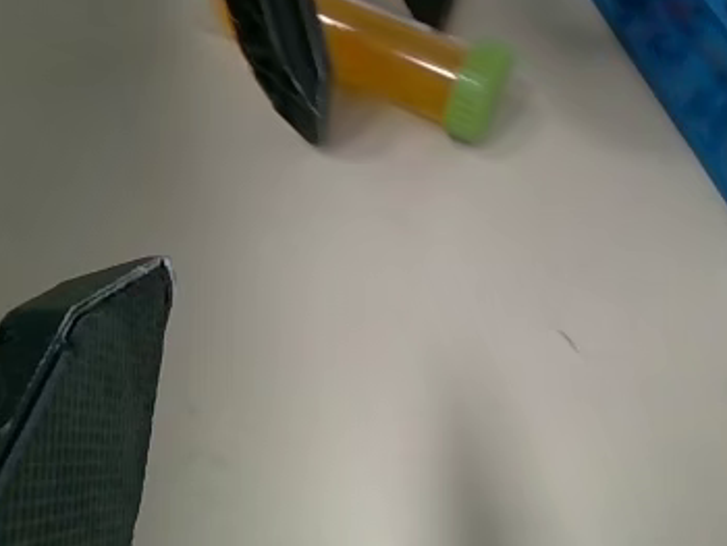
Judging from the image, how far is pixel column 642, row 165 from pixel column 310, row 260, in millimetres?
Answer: Approx. 126 millimetres.
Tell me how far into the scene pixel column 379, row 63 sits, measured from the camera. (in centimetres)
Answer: Approx. 27.0 centimetres.
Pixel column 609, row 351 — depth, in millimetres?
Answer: Approx. 229 millimetres.
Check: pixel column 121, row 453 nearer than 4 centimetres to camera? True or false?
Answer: False.
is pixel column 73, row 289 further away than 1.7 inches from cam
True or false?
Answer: True.
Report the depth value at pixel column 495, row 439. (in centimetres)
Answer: Approx. 20.8 centimetres.
